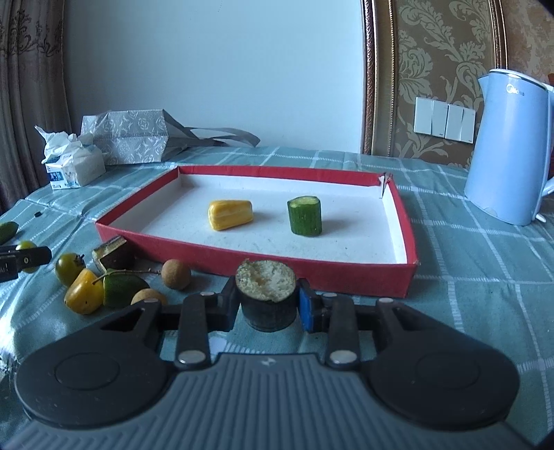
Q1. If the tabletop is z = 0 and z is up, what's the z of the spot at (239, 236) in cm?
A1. ~0.0 cm

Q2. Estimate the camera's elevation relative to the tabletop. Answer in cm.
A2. ~15.1 cm

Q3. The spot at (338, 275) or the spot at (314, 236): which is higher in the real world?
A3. The spot at (338, 275)

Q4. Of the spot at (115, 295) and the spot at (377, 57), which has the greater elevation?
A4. The spot at (377, 57)

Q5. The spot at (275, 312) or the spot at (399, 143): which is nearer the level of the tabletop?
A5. The spot at (399, 143)

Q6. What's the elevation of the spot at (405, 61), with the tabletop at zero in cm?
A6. ~22.5 cm

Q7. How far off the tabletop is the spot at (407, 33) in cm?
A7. ~30.1 cm

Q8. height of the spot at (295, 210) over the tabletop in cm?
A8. ~3.0 cm

